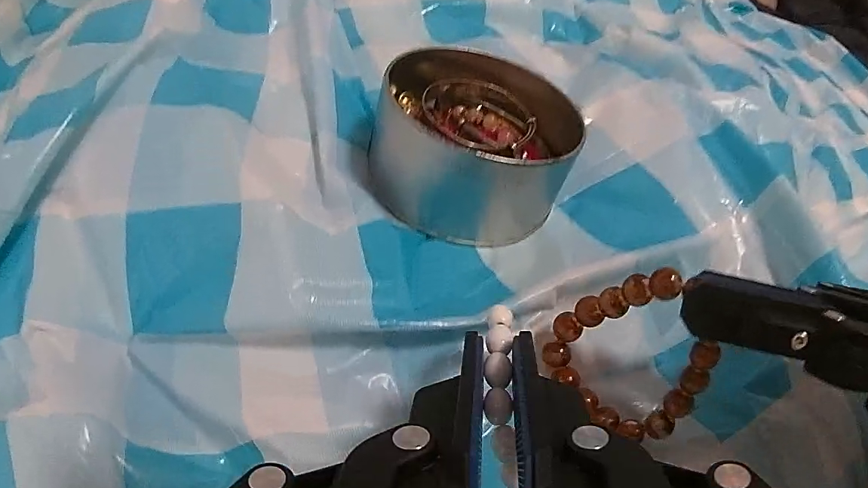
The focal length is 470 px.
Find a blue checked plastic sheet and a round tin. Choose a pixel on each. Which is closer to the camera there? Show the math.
Blue checked plastic sheet: at (155, 267), depth ≈ 15.2 cm
Round tin: at (477, 158), depth ≈ 17.5 cm
Compare the depths: 15.2 < 17.5
Closer: blue checked plastic sheet
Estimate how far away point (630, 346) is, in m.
0.193
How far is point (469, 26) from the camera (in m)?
0.347
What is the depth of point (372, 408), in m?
0.150
